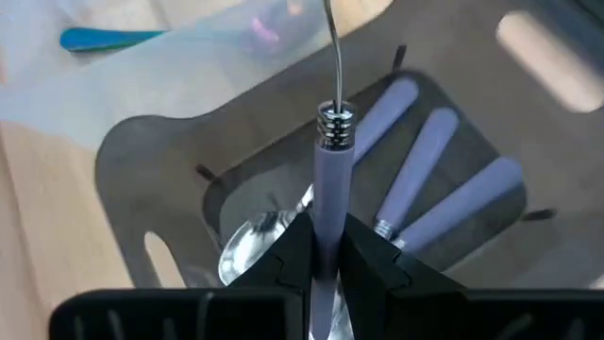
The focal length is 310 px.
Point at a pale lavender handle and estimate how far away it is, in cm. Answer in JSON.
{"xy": [439, 127], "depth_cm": 18.6}
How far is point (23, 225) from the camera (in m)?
0.199
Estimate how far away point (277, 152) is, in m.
0.198
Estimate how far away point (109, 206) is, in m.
0.198
